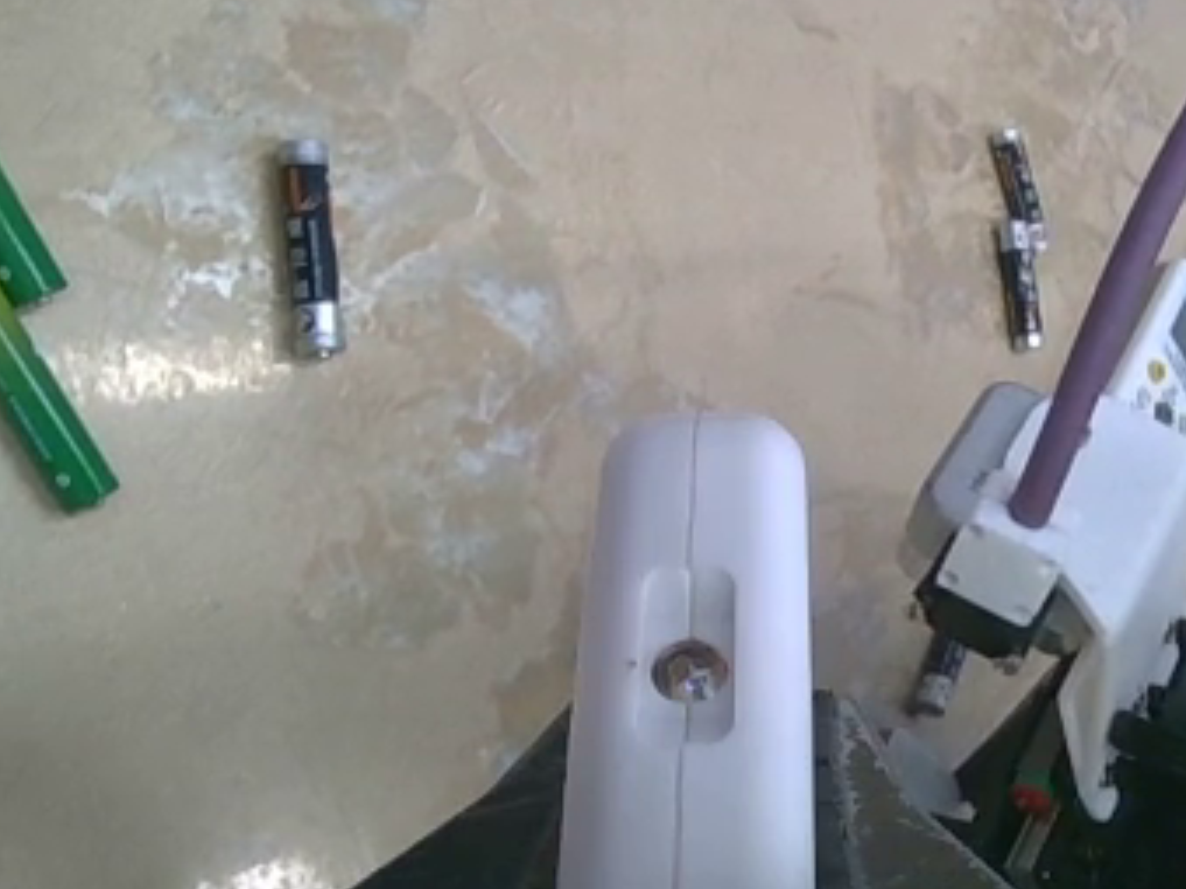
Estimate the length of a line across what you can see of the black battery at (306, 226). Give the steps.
Physical span ≈ 4.4 cm
Endpoints: (298, 141), (320, 357)
Span in the image = sqrt((320 - 298)^2 + (357 - 141)^2) = 217 px
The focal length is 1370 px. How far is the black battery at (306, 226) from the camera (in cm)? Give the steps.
Depth = focal length * physical span / span in the image = 1370 * 4.4 / 217 = 27.8 cm
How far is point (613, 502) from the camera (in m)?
0.102
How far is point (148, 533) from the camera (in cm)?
25.0
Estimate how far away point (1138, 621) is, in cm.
26.0
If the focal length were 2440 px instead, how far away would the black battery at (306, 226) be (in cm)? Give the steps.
Depth = focal length * physical span / span in the image = 2440 * 4.4 / 217 = 49.5 cm
